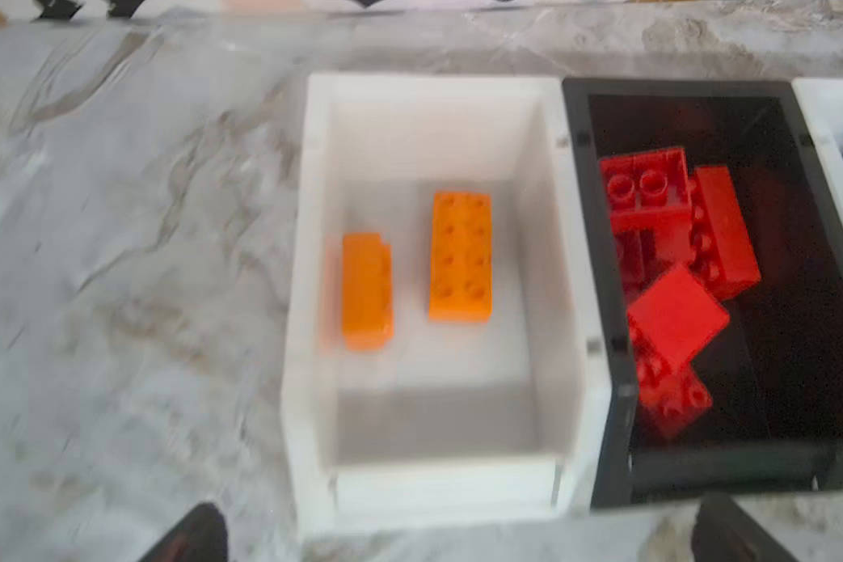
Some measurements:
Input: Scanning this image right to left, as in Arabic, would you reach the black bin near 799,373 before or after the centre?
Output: Before
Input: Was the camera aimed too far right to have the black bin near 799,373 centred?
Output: No
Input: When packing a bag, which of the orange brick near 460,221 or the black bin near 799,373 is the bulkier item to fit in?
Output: The black bin
